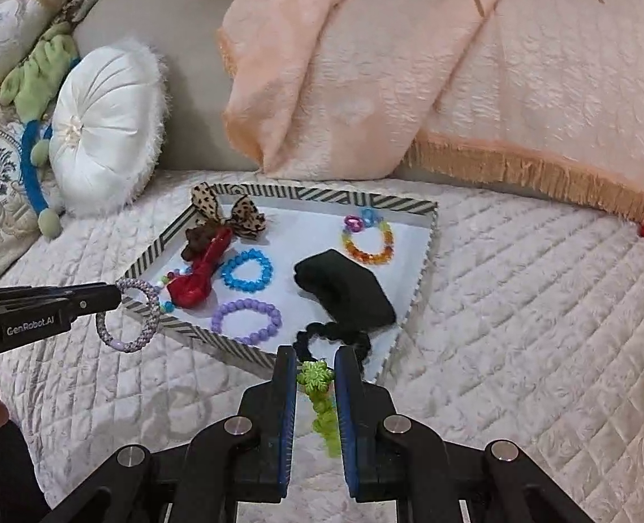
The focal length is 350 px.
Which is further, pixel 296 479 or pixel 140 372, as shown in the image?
pixel 140 372

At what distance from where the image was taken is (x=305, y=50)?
0.425 metres

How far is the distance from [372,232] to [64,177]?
66.0 cm

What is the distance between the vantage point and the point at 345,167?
19.34 inches

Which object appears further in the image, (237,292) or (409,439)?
(237,292)

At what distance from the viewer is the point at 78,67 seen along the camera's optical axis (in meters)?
0.534

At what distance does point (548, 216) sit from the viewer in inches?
14.82

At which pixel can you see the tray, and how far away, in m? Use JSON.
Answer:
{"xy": [169, 238], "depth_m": 0.442}

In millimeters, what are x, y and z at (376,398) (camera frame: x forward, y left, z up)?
(88, -15, -37)

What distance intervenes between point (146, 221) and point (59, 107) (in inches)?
16.34

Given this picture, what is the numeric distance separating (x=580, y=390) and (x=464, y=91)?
1.121ft

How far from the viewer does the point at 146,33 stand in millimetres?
541

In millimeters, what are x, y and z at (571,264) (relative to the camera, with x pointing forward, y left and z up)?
(314, -276, -2)

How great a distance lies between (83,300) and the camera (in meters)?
0.192

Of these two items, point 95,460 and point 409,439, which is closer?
point 409,439

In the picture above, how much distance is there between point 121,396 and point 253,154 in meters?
0.433

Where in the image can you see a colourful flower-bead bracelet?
(321, 410)

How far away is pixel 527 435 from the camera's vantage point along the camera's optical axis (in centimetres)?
20.6

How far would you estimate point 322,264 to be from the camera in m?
0.333
